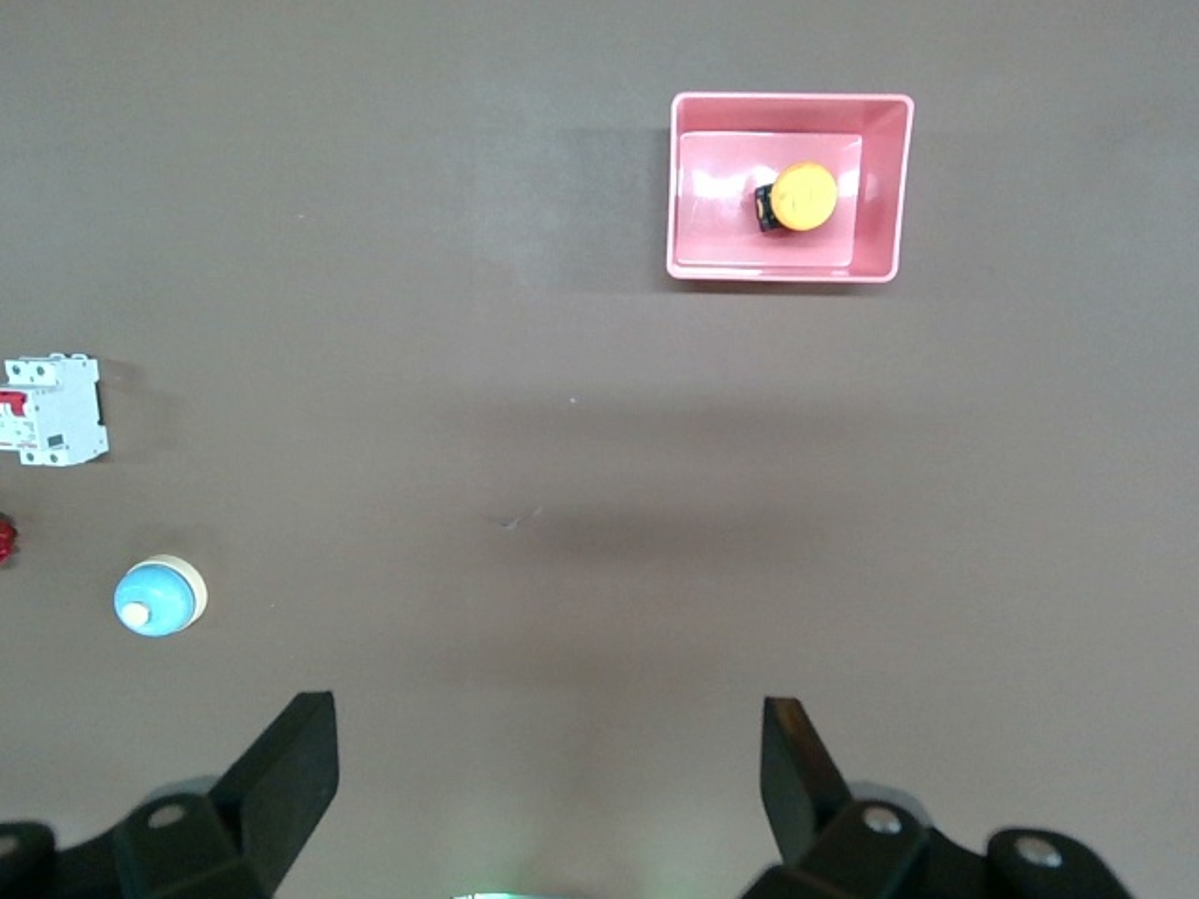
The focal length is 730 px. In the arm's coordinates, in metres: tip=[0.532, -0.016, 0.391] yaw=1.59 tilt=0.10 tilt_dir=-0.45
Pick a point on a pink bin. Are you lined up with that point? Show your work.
Pink bin: at (735, 141)
Where the gripper would land: (608, 423)
Gap right in the image ~ 0.091 m
Gap up in the image ~ 0.197 m
Image right, in the arm's axes = (cos(yaw), sin(yaw)) = (cos(1.59), sin(1.59)) = (-0.019, 1.000)
Image up, in the arm's axes = (-sin(yaw), cos(yaw)) = (-1.000, -0.019)
Move = gap right * image right + gap up * image up = 0.091 * (-0.019, 1.000) + 0.197 * (-1.000, -0.019) = (-0.199, 0.087) m
New position = tip + move = (0.532, -0.016) + (-0.199, 0.087) = (0.333, 0.071) m
Length of the move = sqrt((-0.199)**2 + 0.087**2) = 0.217 m
Lined up (within 0.02 m)? 0.217 >= 0.02, so no
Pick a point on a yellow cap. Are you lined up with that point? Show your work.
Yellow cap: at (806, 188)
Where the gripper would land: (608, 423)
Gap right in the image ~ 0.123 m
Gap up in the image ~ 0.156 m
Image right, in the arm's axes = (cos(yaw), sin(yaw)) = (cos(1.59), sin(1.59)) = (-0.019, 1.000)
Image up, in the arm's axes = (-sin(yaw), cos(yaw)) = (-1.000, -0.019)
Move = gap right * image right + gap up * image up = 0.123 * (-0.019, 1.000) + 0.156 * (-1.000, -0.019) = (-0.158, 0.120) m
New position = tip + move = (0.532, -0.016) + (-0.158, 0.120) = (0.374, 0.104) m
Length of the move = sqrt((-0.158)**2 + 0.120**2) = 0.198 m
Lined up (within 0.02 m)? 0.198 >= 0.02, so no
